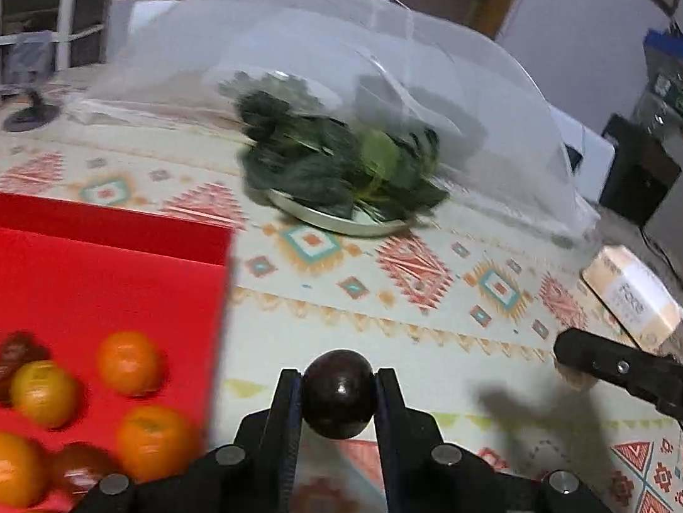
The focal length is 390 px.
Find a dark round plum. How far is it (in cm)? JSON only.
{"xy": [338, 402], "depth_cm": 11.2}
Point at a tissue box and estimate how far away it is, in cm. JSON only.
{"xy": [632, 295], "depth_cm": 35.9}
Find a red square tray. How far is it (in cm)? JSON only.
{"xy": [44, 257], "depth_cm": 21.3}
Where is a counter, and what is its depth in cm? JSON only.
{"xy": [402, 295], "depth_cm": 30.1}
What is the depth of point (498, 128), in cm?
45.5
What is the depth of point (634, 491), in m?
0.21
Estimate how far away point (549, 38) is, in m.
1.11
